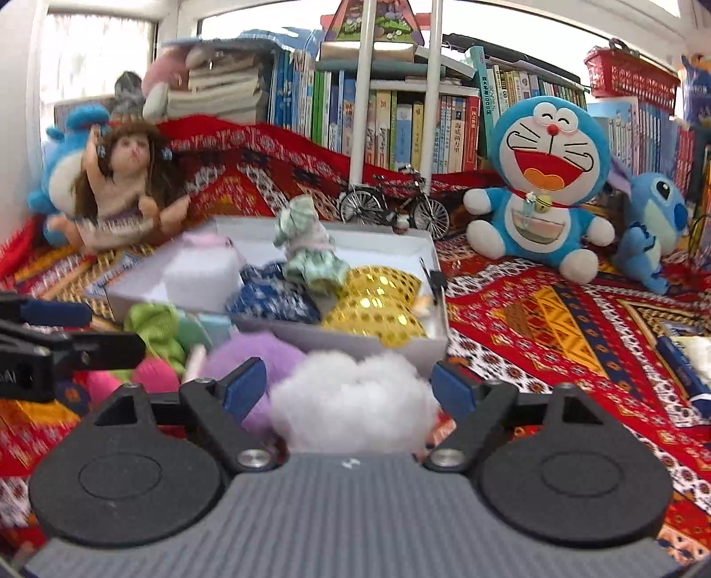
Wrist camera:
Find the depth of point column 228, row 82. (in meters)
0.467 meters

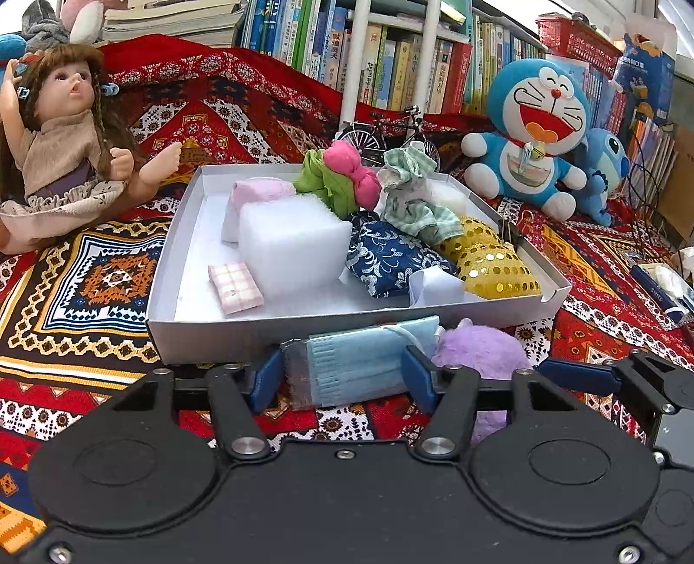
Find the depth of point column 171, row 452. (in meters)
0.051 meters

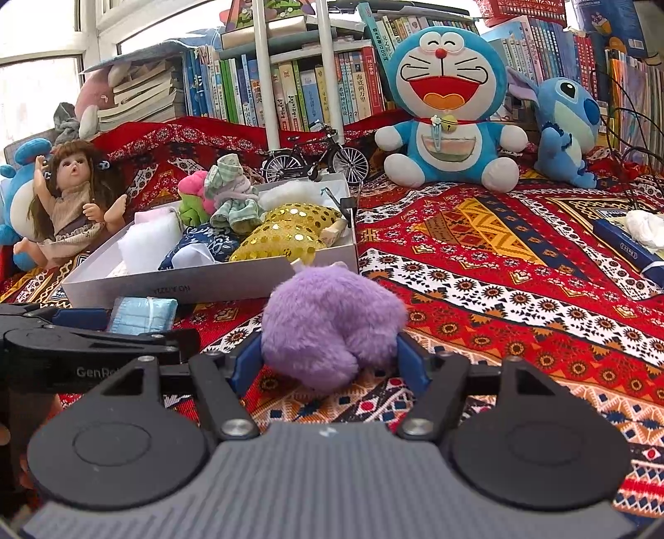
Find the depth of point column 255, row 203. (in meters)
0.278 meters

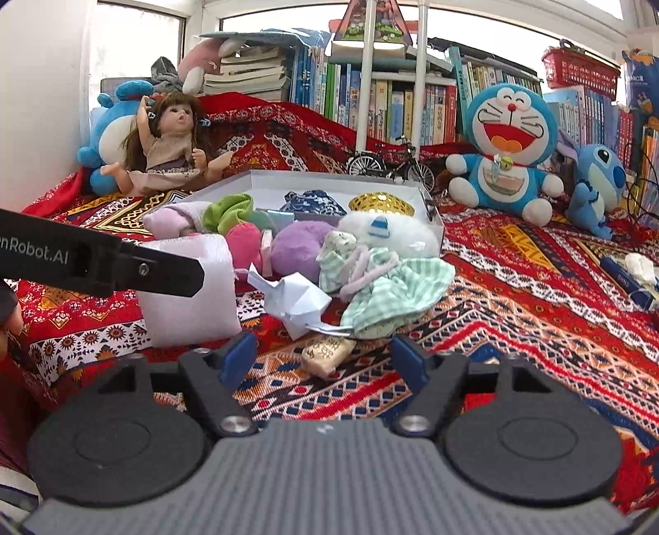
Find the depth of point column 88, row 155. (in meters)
0.456 meters

